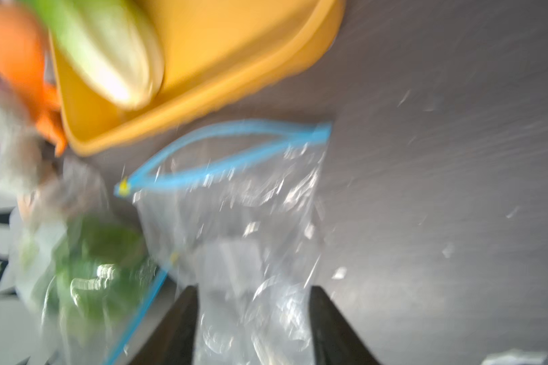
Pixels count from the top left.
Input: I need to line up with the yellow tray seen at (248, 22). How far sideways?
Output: left by 0.013 meters
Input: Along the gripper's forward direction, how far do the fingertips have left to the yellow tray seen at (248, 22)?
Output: roughly 0.188 meters
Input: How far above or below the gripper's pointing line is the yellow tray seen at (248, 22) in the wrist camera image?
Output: up by 0.108 meters
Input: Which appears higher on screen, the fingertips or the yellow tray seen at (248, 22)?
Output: the yellow tray seen at (248, 22)
